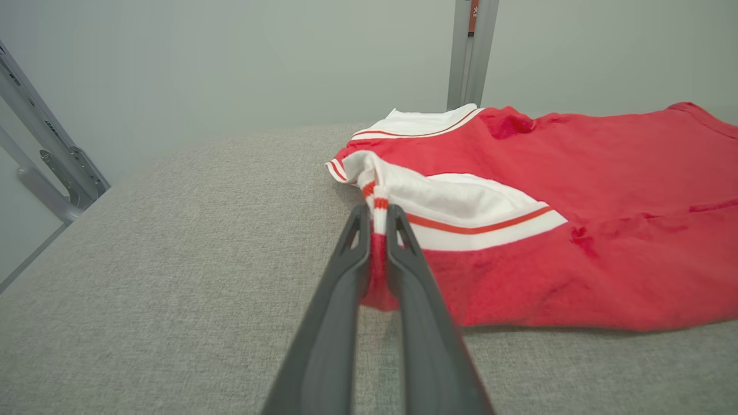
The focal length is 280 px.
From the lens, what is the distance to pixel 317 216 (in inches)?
9.07

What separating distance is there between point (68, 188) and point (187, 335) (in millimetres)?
975

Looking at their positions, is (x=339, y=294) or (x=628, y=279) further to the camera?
(x=628, y=279)

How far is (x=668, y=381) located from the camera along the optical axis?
126mm

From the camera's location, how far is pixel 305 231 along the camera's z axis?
0.219m

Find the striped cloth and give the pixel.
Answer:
[379, 230]

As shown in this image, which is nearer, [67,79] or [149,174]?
[149,174]

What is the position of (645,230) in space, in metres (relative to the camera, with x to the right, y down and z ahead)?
(0.178, 0.021, 0.175)

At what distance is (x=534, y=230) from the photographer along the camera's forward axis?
0.160 m

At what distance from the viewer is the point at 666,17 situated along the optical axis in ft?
1.749

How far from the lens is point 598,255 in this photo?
6.45 inches

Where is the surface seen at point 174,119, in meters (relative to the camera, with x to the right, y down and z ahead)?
(-0.482, -0.198, 0.688)

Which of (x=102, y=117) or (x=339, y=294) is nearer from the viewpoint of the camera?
(x=339, y=294)

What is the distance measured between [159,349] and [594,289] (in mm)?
244

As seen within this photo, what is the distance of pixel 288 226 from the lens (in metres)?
0.225

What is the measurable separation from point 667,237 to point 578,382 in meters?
0.120

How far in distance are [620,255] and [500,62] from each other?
568 mm

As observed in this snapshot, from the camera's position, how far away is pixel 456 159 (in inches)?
10.34
